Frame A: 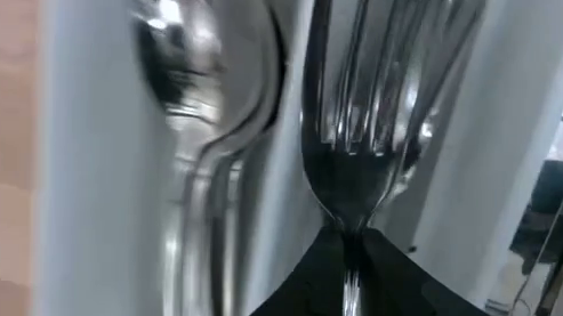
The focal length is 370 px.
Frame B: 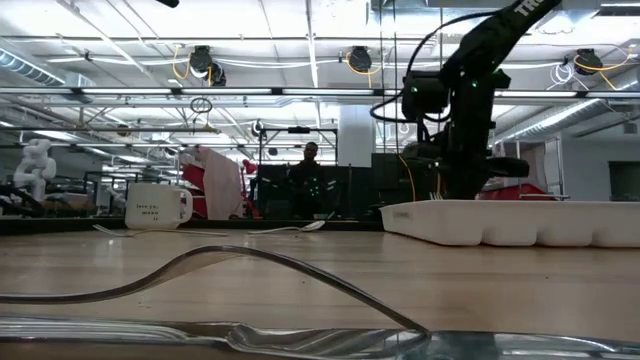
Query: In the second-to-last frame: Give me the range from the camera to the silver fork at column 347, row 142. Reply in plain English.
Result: I'd say 10.7cm.
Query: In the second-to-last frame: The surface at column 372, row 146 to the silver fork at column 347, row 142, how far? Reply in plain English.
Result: About 0.7cm, straight-line.
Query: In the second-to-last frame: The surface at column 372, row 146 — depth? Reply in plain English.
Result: 10.6cm, roughly.
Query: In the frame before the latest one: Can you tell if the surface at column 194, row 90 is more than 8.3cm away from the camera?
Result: yes
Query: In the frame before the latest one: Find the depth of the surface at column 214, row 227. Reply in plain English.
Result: Looks like 13.0cm.
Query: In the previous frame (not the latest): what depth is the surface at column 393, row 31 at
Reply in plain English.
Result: Its depth is about 10.4cm.
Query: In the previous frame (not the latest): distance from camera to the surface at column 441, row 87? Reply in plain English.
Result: 11.2cm.
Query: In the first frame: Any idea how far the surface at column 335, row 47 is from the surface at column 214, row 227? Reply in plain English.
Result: 7.2cm or so.
